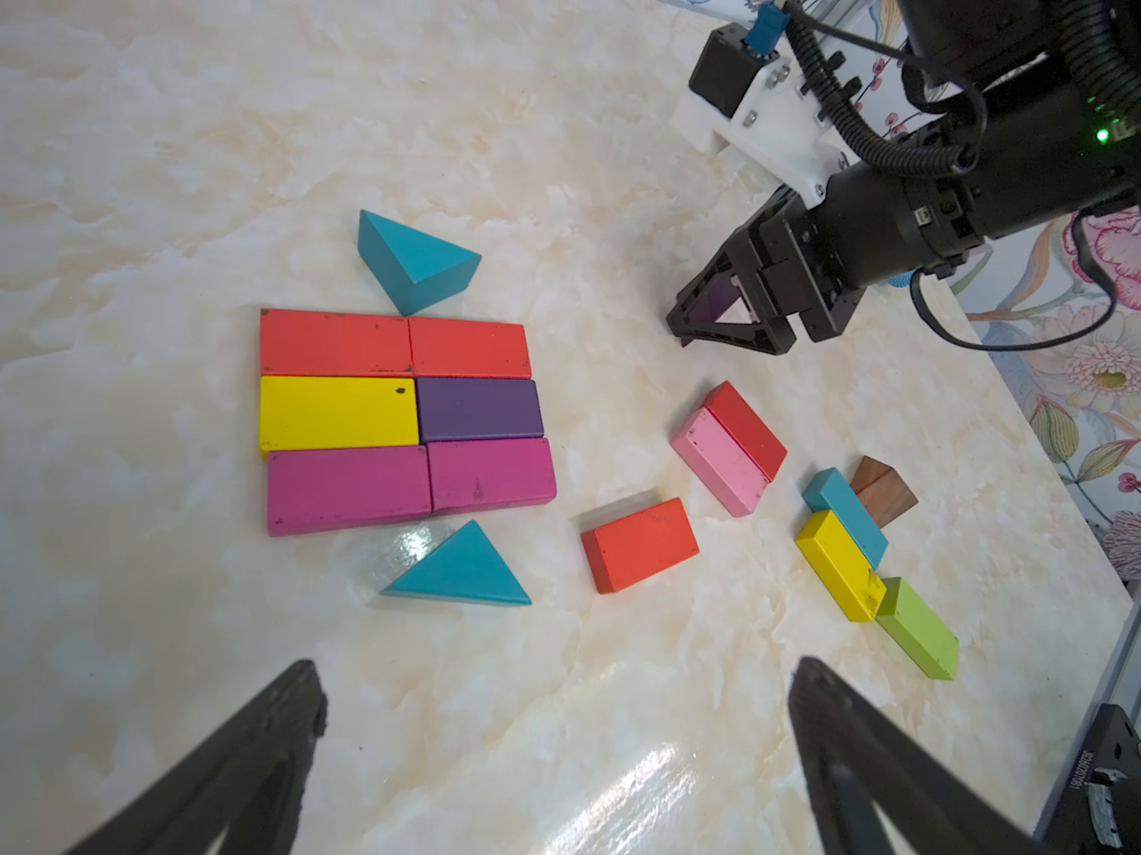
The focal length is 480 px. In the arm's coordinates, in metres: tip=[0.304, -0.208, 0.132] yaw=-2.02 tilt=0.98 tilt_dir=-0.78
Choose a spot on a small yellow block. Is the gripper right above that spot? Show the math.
Small yellow block: at (825, 541)
Spot straight below the gripper: (429, 669)
Error right in the image ≈ 0.237 m
Error up in the image ≈ 0.064 m
Image right, in the arm's axes = (cos(yaw), sin(yaw)) = (cos(-2.02), sin(-2.02)) = (-0.434, -0.901)
Image up, in the arm's axes = (-sin(yaw), cos(yaw)) = (0.901, -0.434)
Move = error right × image right + error up × image up = 0.237 × (-0.434, -0.901) + 0.064 × (0.901, -0.434) = (-0.045, -0.241) m
New position = tip + move = (0.304, -0.208) + (-0.045, -0.241) = (0.259, -0.449) m
Distance to move = √((-0.045)² + (-0.241)²) = 0.245 m
Lined up (within 0.02 m)? 0.245 ≥ 0.02, so no
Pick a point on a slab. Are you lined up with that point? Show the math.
Slab: at (468, 407)
Spot straight below the gripper: (429, 669)
Error right in the image ≈ 0.003 m
Error up in the image ≈ 0.104 m
Image right, in the arm's axes = (cos(yaw), sin(yaw)) = (cos(-2.02), sin(-2.02)) = (-0.434, -0.901)
Image up, in the arm's axes = (-sin(yaw), cos(yaw)) = (0.901, -0.434)
Move = error right × image right + error up × image up = 0.003 × (-0.434, -0.901) + 0.104 × (0.901, -0.434) = (0.092, -0.048) m
New position = tip + move = (0.304, -0.208) + (0.092, -0.048) = (0.396, -0.256) m
Distance to move = √(0.092² + (-0.048)²) = 0.104 m
Lined up (within 0.02 m)? 0.104 ≥ 0.02, so no
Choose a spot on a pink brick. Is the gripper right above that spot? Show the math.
Pink brick: at (702, 443)
Spot straight below the gripper: (429, 669)
Error right in the image ≈ 0.142 m
Error up in the image ≈ 0.109 m
Image right, in the arm's axes = (cos(yaw), sin(yaw)) = (cos(-2.02), sin(-2.02)) = (-0.434, -0.901)
Image up, in the arm's axes = (-sin(yaw), cos(yaw)) = (0.901, -0.434)
Move = error right × image right + error up × image up = 0.142 × (-0.434, -0.901) + 0.109 × (0.901, -0.434) = (0.037, -0.175) m
New position = tip + move = (0.304, -0.208) + (0.037, -0.175) = (0.341, -0.383) m
Distance to move = √(0.037² + (-0.175)²) = 0.179 m
Lined up (within 0.02 m)? 0.179 ≥ 0.02, so no
